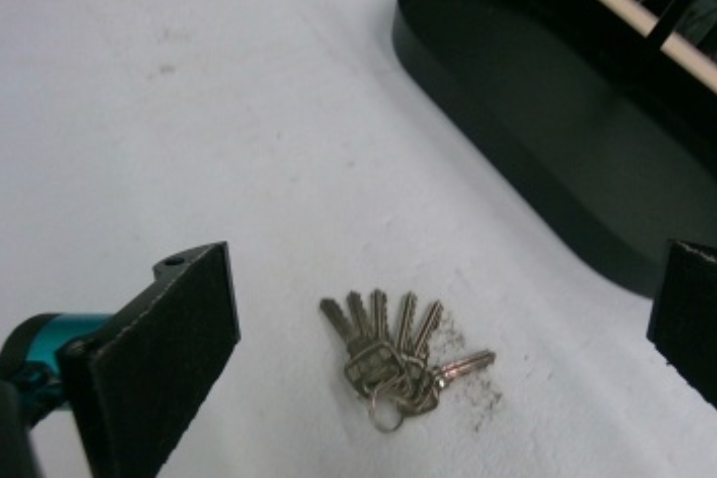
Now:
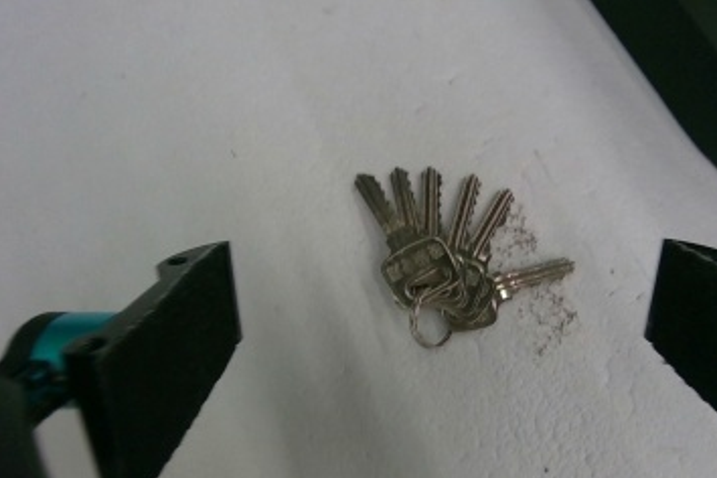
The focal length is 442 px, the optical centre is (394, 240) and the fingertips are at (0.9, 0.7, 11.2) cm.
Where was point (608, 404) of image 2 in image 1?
[537, 467]
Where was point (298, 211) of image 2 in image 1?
[276, 332]
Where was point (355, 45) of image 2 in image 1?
[315, 203]
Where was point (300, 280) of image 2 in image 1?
[279, 387]
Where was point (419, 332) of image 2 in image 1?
[377, 420]
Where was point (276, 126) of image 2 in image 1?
[257, 267]
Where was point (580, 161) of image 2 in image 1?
[491, 274]
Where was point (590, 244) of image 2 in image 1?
[506, 337]
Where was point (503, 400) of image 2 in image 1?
[451, 472]
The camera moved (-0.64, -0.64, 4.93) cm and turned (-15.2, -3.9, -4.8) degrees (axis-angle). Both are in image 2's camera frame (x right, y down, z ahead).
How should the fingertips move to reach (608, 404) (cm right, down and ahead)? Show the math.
In image 1: (537, 467)
Lens distortion: small
Without the rotation = (537, 467) rotated by (15.2, 3.9, 4.8) degrees = (542, 348)
Parallax in x = 542 - 608 = -66 px
Pixels from centre = 542 - 394 = 148 px
Depth = (focal length · move right - pixels from centre · move ahead) / parallax = (442 · (-0.64) - 148 · 4.93) / (-66) = (-282.88 - 729.64) / (-66) = -1012.52 / (-66) = 15.3 cm
Right of the camera = (x - centre x) · depth / focal length = (608 - 394) · 15.3 / 442 = 7.4 cm
Down from the camera = (y - centre y) · depth / focal length = (404 - 240) · 15.3 / 442 = 5.7 cm
Offset = (right, down, depth) - fingertips = (7.4, 5.7, 15.3) - (0.9, 0.7, 11.2) = (6.5, 5.0, 4.1) cm
Between the fingers? no
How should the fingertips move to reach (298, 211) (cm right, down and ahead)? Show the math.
In image 1: (276, 332)
Lens distortion: small
Without the rotation = (276, 332) rotated by (15.2, 3.9, 4.8) degrees = (307, 204)
Parallax in x = 307 - 298 = 9 px, too small to triangulate
Depth by eye ≈ 15.6 cm
Right of the camera = (x - centre x) · depth / focal length = (298 - 394) · 15.6 / 442 = -3.4 cm
Down from the camera = (y - centre y) · depth / focal length = (211 - 240) · 15.6 / 442 = -1.0 cm
Offset = (right, down, depth) - fingertips = (-3.4, -1.0, 15.6) - (0.9, 0.7, 11.2) = (-4.3, -1.7, 4.4) cm
Between the fingers? no
